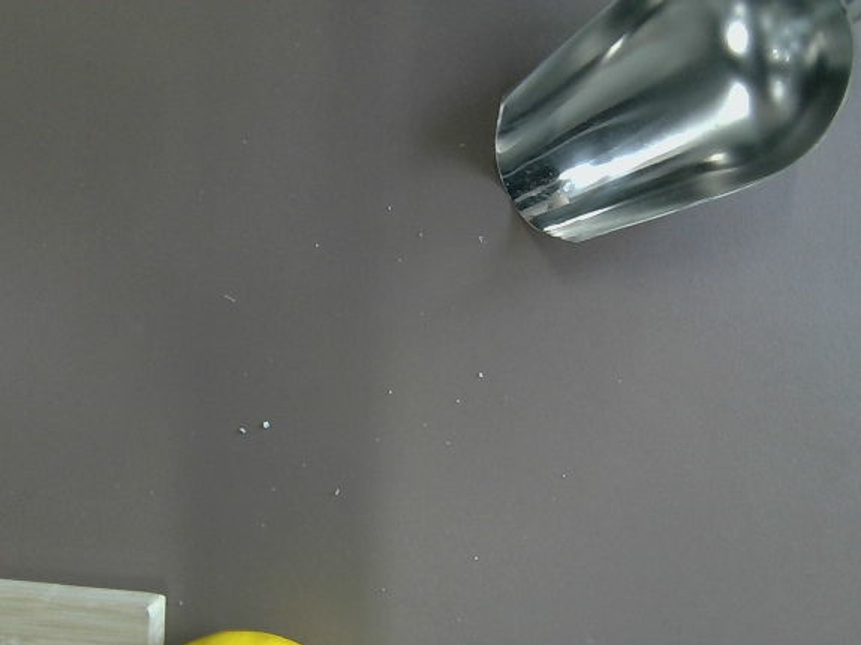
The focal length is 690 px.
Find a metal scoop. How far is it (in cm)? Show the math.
Pixel: (674, 112)
Edges: (495, 155), (852, 38)
Size in pixels = √((852 - 495)² + (155 - 38)²) = 376 px
Actual size ≈ 15.1 cm
Distance = focal length × actual size / size in pixels = 690 × 15.1 / 376 = 27.7 cm
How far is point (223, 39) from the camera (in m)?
0.317
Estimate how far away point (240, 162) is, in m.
0.320
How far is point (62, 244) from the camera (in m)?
0.321
